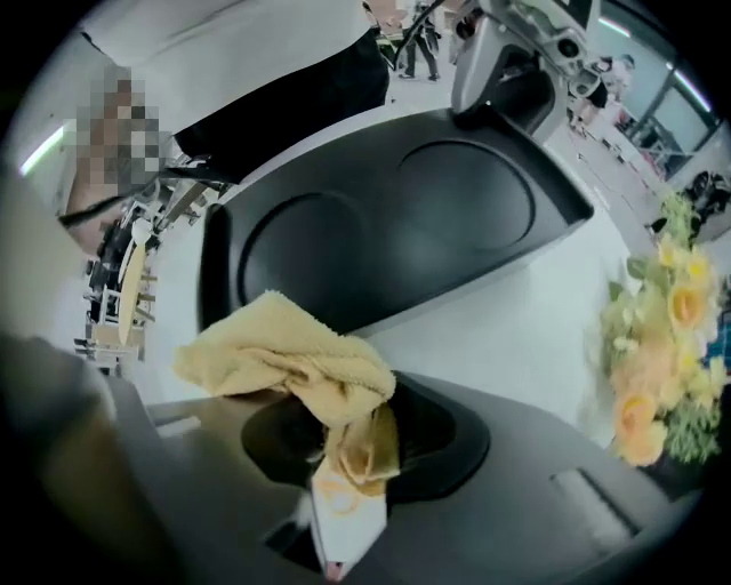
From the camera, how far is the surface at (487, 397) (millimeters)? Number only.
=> 63
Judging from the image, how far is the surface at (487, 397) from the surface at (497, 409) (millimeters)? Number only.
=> 10
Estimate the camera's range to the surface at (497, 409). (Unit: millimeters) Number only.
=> 54
